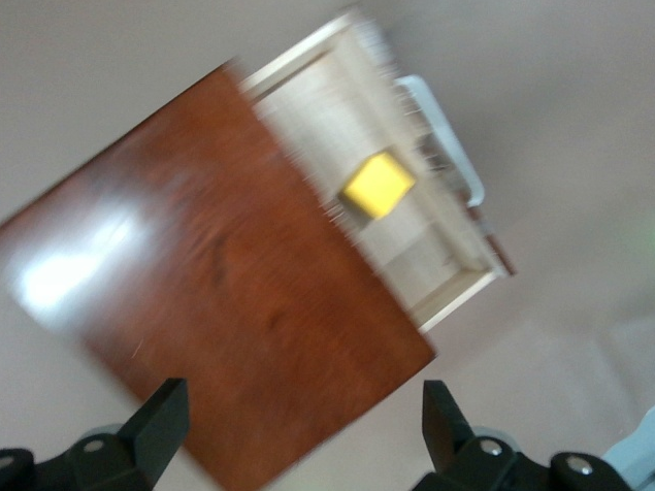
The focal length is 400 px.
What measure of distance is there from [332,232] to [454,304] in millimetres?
173

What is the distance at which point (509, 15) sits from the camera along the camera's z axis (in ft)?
1.912

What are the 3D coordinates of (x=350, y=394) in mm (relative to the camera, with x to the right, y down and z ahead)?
(23, 148, 394)

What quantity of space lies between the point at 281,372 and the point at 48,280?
0.217m

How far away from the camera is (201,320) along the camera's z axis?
0.361 m

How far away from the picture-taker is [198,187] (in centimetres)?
34.4

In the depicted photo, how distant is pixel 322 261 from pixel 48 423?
1.634ft

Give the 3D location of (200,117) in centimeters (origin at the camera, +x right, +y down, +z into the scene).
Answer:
(-10.6, -10.8, 33.6)

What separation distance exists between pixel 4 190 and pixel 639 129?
3.079ft

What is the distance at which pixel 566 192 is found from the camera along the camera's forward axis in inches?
25.19

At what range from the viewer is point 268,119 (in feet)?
1.127

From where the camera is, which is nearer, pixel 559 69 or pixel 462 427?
pixel 462 427

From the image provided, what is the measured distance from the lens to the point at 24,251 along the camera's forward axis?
332 mm

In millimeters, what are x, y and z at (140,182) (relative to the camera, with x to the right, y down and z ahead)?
(-158, -54, 338)

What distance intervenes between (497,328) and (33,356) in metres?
0.696

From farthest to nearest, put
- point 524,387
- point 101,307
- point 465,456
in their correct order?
point 524,387 > point 101,307 > point 465,456

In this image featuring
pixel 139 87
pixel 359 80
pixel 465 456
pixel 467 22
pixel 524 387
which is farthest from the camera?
pixel 524 387

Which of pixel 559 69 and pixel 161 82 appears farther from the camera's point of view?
pixel 559 69

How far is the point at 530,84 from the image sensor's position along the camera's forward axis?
603mm

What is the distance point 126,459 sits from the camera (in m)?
0.104

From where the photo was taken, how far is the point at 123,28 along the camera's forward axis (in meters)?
0.506

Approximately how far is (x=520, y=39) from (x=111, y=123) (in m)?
0.591

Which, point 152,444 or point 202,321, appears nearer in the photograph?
point 152,444
